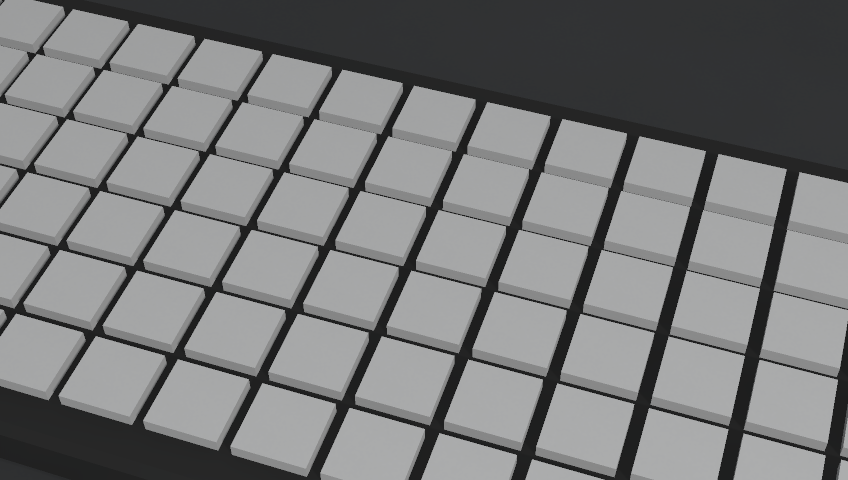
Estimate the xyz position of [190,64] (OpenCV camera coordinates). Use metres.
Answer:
(-0.059, -0.044, 0.339)

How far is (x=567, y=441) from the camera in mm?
264

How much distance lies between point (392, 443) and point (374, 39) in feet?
0.47

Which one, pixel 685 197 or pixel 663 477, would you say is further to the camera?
pixel 685 197

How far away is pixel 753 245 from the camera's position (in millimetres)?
298

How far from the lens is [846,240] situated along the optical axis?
302mm

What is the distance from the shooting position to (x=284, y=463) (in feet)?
0.86

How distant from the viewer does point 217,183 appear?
1.022ft

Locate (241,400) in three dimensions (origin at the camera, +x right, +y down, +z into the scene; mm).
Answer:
(-37, 33, 273)

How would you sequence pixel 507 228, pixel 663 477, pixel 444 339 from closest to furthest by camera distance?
pixel 663 477 → pixel 444 339 → pixel 507 228

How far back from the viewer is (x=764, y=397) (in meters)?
0.27

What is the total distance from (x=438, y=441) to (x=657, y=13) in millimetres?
166

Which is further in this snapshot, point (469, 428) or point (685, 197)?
point (685, 197)

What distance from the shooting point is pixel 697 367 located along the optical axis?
0.28 m

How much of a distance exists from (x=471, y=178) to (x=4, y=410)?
0.377 ft

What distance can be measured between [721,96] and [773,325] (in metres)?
0.09

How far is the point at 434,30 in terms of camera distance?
37.4 cm

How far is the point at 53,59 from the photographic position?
1.118 ft

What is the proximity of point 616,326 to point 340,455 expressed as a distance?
6.5 cm

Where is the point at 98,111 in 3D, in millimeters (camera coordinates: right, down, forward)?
(-79, -31, 328)

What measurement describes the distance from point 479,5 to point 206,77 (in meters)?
0.09

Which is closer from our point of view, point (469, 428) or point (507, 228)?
point (469, 428)

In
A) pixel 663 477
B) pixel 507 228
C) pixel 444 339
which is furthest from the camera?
pixel 507 228
